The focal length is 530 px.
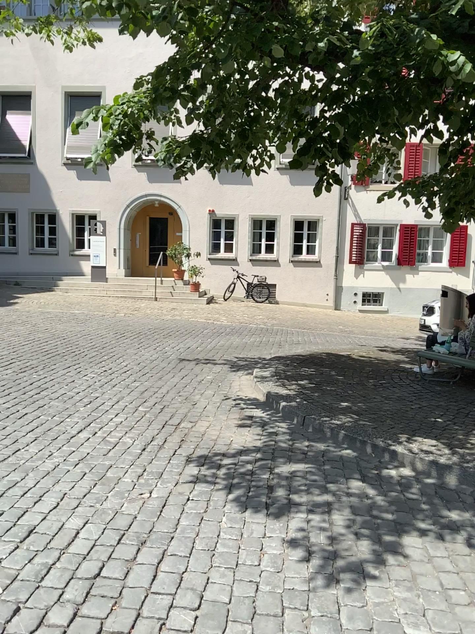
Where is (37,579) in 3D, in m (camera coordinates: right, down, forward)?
(-0.91, 1.19, 2.38)

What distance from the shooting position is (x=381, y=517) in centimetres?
309

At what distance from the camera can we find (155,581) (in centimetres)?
240

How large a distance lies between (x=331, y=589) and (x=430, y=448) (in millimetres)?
2016

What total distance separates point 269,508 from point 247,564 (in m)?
0.62

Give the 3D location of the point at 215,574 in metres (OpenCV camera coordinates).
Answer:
(-0.11, 1.22, 2.48)

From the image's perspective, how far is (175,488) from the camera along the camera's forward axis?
339 cm

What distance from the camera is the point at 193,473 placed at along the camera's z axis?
11.9ft

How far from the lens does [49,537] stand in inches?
107

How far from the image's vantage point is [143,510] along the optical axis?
121 inches

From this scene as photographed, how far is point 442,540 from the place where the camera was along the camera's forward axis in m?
2.87

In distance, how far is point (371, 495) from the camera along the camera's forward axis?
337cm

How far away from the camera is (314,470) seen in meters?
3.74

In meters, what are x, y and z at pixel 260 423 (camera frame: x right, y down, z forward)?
(0.19, 0.96, 4.69)
